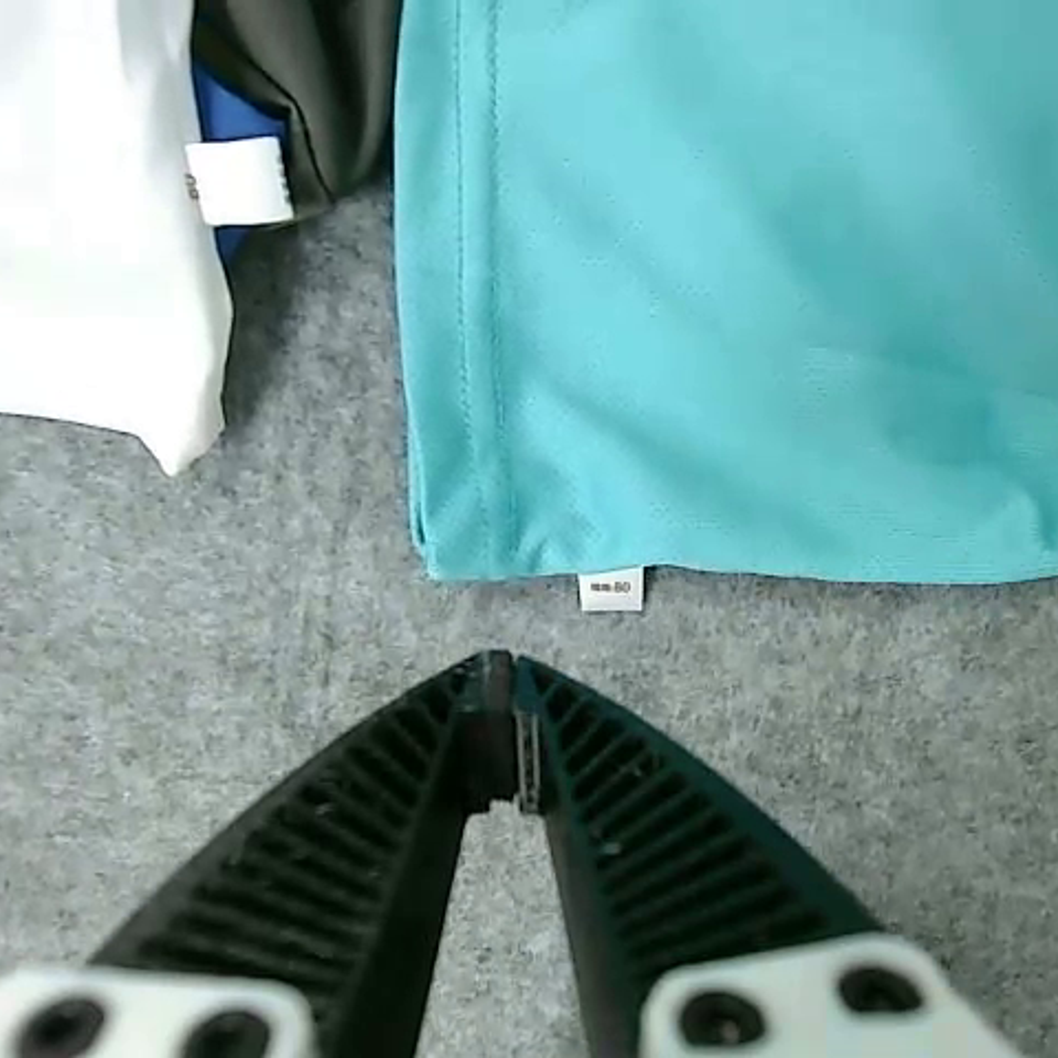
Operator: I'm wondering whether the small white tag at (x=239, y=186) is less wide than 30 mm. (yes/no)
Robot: yes
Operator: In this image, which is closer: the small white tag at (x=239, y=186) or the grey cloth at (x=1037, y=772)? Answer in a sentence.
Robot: That's the small white tag.
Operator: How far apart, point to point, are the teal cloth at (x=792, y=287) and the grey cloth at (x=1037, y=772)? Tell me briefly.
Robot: Straight line: 123 mm.
